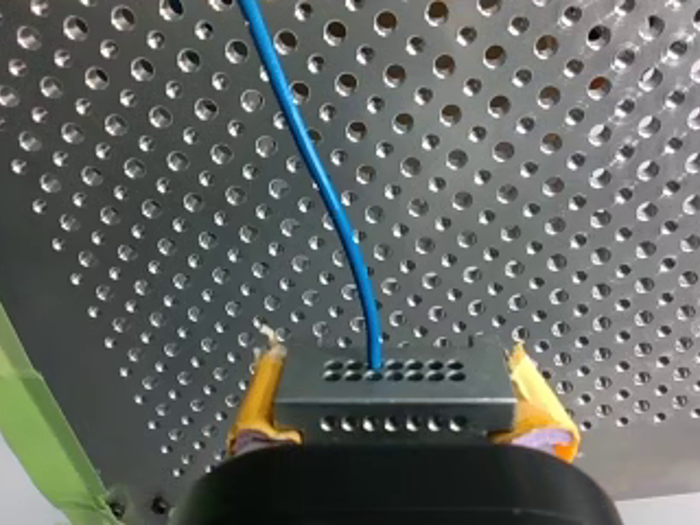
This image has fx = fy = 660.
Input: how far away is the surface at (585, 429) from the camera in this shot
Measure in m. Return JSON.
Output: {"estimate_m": 0.366}
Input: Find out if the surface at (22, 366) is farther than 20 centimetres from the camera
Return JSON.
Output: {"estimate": true}
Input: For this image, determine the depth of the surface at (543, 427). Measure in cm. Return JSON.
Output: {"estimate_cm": 10.8}
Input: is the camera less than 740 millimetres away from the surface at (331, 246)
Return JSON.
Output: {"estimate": true}
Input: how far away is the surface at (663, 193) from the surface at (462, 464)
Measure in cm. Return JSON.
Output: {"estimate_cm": 25.0}
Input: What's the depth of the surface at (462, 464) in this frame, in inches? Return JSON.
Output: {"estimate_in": 3.1}
